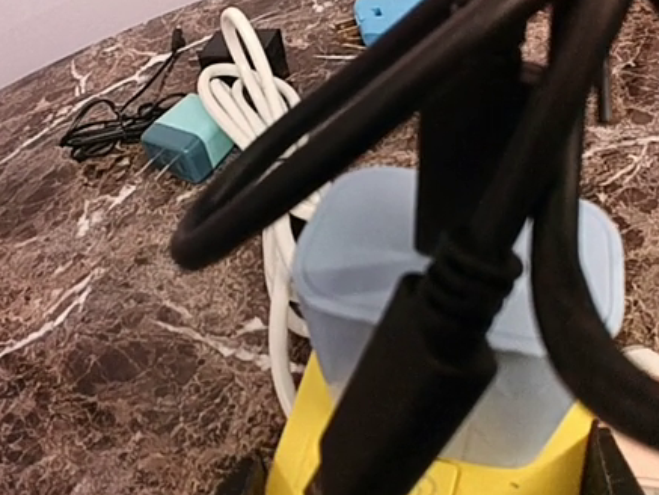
Would it be wrong to say the pale blue adapter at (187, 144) is in the right half of the picture?
Answer: yes
Which side should I shove the black plug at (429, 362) from, left or right, so it slides out of the frame across the closer side edge?
Answer: left
Subtracting the camera distance of the black plug from that of the pale blue adapter, is the result positive or negative?
Answer: positive
If a cloth were dragged sideways across the view toward the right, which would be the final one it met, the pale blue adapter or the black plug?
Answer: the black plug
Pulled directly away from the camera, would the black plug lead the way ahead of the pale blue adapter?
Answer: no
